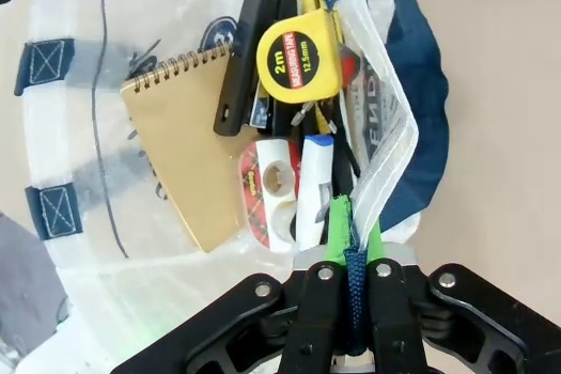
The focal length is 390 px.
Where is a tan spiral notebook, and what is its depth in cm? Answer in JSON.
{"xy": [172, 100], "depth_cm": 28.0}
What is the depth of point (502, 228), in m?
0.323
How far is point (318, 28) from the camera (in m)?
0.249
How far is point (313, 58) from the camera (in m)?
0.252
